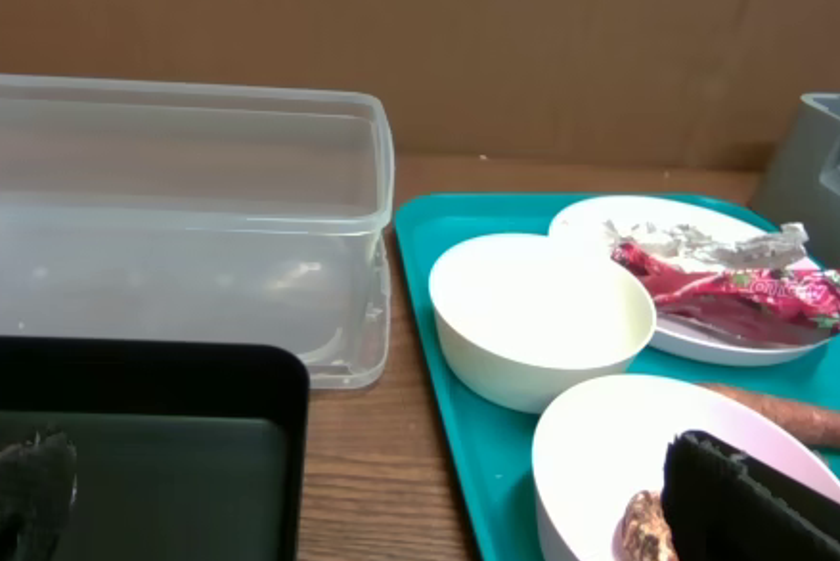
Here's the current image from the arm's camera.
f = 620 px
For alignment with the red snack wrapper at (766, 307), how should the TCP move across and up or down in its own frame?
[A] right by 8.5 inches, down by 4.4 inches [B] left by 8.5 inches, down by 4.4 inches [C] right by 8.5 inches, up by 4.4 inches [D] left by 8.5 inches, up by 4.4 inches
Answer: [A] right by 8.5 inches, down by 4.4 inches
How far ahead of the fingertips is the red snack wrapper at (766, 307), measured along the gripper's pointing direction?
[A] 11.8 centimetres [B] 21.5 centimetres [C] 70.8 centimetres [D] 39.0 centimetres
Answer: [B] 21.5 centimetres
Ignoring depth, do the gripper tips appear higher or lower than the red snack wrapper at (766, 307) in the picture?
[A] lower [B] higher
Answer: [A] lower
